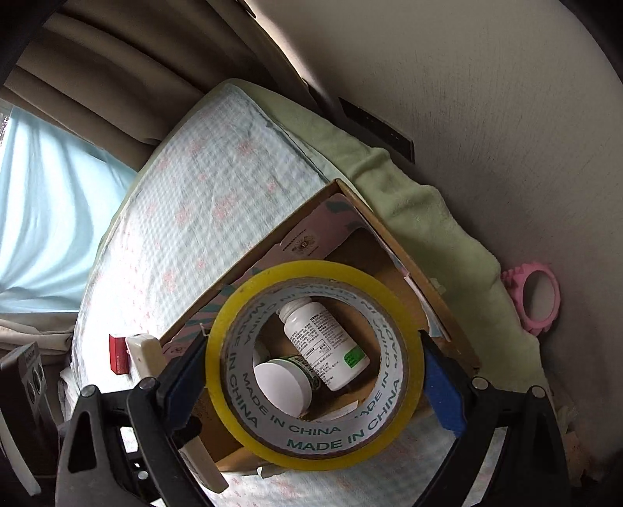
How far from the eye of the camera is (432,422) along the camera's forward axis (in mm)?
194

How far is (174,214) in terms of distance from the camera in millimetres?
406

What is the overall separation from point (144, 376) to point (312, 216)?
18.1 centimetres

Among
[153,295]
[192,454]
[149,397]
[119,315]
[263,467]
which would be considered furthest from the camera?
[119,315]

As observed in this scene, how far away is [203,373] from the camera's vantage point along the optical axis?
0.090 metres

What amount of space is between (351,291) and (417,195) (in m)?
0.211

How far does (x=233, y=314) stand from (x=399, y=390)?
78 mm

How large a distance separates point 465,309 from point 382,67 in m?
0.391

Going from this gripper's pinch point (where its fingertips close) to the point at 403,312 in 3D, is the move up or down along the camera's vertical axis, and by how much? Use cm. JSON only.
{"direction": "up", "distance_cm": 1.7}

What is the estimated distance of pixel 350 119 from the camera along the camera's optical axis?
596mm

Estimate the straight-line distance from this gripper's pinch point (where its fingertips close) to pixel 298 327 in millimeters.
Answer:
97

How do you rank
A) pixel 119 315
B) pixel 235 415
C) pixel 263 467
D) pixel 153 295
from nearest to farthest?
pixel 235 415 → pixel 263 467 → pixel 153 295 → pixel 119 315

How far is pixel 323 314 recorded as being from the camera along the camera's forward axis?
22.8 centimetres

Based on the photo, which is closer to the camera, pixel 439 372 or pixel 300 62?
pixel 439 372

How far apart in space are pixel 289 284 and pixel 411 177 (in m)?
0.582

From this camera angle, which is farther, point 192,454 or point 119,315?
point 119,315

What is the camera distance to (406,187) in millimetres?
268

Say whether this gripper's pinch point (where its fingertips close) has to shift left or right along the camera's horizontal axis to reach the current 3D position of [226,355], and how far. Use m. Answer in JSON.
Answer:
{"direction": "left", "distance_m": 0.038}

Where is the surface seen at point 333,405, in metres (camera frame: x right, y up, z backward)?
(0.021, -0.140, -0.213)

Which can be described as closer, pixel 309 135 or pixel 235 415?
pixel 235 415

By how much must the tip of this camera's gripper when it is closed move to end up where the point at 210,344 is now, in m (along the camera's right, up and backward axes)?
(-0.045, 0.003, 0.036)

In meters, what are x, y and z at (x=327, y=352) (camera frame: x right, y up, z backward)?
(0.014, -0.078, -0.208)

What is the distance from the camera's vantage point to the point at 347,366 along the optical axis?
202mm

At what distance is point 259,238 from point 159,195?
333 mm

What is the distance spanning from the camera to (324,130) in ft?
1.084

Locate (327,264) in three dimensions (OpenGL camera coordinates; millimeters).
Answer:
(6, 1, -101)

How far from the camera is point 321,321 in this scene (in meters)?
0.221
